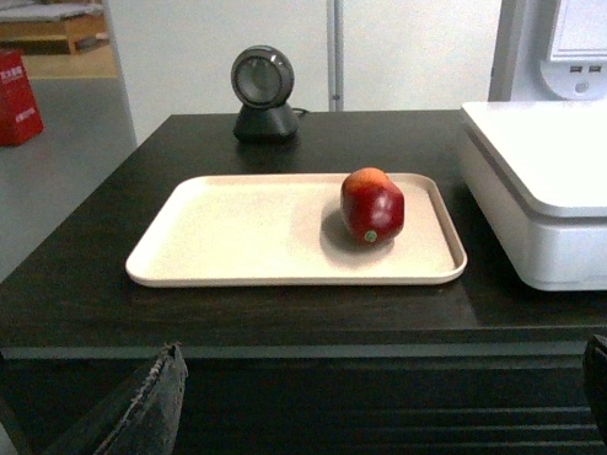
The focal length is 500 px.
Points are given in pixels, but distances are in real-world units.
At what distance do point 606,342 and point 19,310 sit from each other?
1.432 feet

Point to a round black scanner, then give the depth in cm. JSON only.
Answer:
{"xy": [266, 94], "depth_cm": 73.4}

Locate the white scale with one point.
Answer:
(596, 187)

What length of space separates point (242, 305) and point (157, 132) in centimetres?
49.6

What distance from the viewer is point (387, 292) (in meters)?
0.406

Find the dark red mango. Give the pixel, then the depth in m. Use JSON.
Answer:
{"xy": [374, 204], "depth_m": 0.443}

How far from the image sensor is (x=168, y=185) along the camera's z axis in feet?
2.062

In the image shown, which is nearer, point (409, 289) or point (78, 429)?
point (78, 429)

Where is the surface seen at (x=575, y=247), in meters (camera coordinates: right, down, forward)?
(0.200, 0.015, 0.349)

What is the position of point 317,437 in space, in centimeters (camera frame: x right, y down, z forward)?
(1.1, 17.5, 40.4)

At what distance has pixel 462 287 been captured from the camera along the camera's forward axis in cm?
40.3

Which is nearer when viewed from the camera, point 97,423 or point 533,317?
point 97,423

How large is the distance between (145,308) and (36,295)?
3.97 inches

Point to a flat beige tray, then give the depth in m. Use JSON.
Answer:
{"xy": [241, 237], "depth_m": 0.499}

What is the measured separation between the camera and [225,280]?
16.53 inches

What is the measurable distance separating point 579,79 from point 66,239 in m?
0.641

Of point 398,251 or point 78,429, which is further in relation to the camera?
point 398,251

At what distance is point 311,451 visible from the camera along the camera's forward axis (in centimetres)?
41.2

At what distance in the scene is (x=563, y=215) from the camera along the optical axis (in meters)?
0.341

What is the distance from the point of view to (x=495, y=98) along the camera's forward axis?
0.697 meters

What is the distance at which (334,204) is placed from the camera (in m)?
0.551
